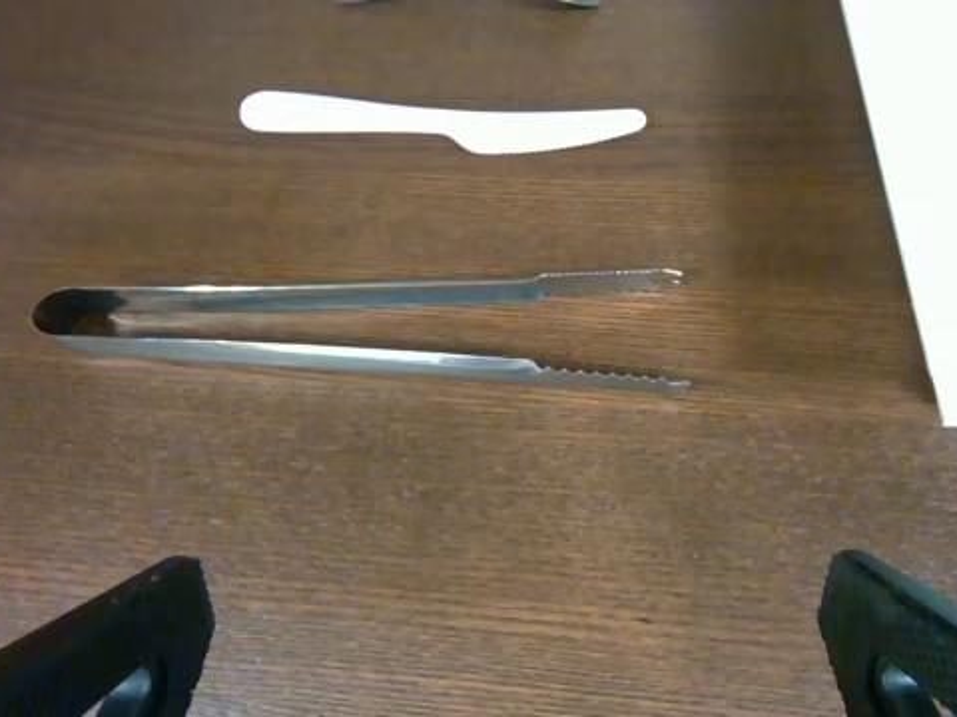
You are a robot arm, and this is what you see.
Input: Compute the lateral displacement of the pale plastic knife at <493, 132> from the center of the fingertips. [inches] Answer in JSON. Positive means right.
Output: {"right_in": -0.4}
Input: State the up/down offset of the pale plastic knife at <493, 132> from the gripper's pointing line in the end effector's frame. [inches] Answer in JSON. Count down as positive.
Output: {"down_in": -1.5}
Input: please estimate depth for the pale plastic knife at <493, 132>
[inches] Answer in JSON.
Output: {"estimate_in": 10.5}
